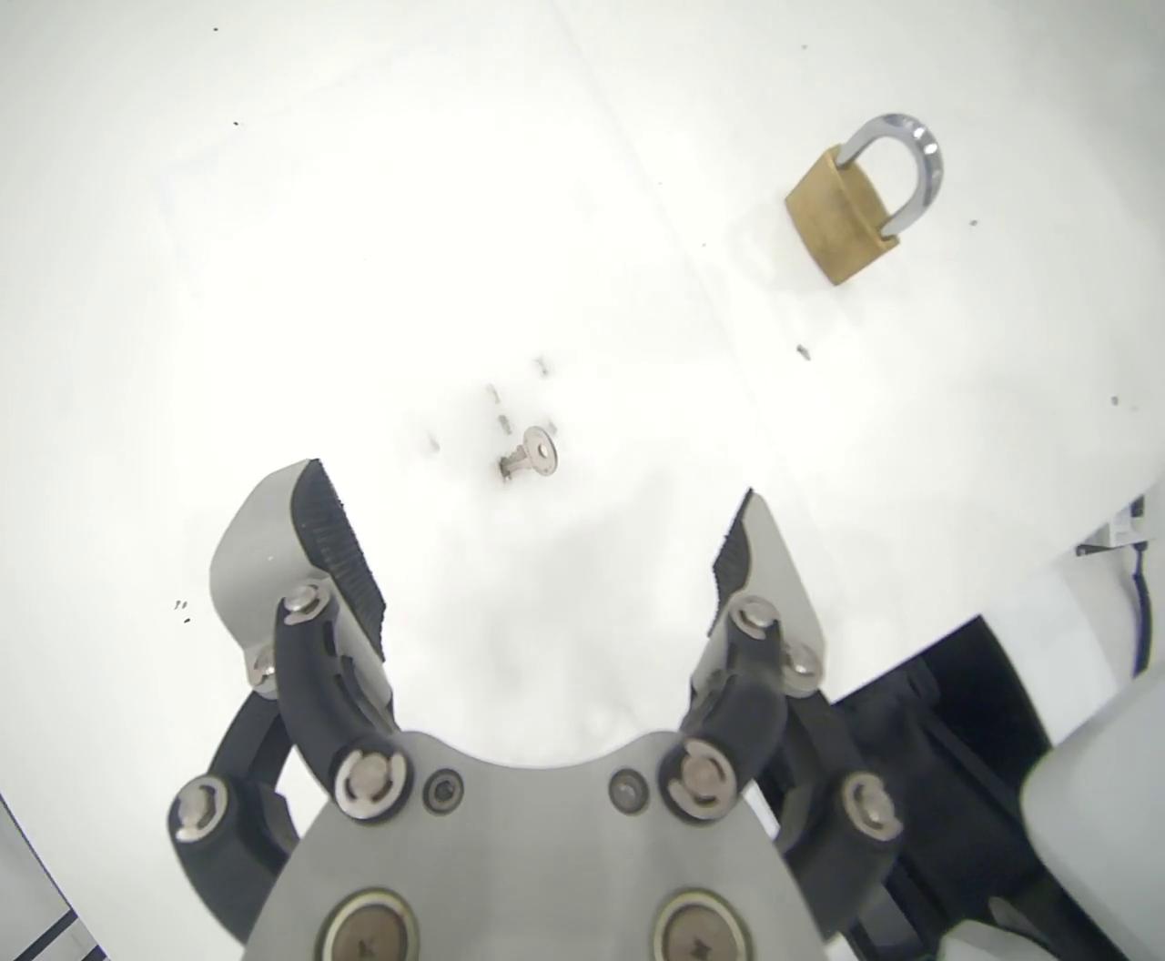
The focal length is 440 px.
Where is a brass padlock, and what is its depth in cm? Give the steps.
Position in the image: (839, 215)
Edges: (802, 238), (938, 145)
Span in pixels = sqrt((938 - 802)**2 + (238 - 145)**2) = 165 px
Actual span ~ 6.0 cm
Depth = focal length * actual span / span in pixels = 440 * 6.0 / 165 = 16.0 cm
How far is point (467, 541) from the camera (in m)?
0.194
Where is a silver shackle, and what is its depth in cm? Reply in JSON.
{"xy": [904, 128], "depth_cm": 12.5}
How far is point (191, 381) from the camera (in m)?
0.195
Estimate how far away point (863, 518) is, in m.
0.190
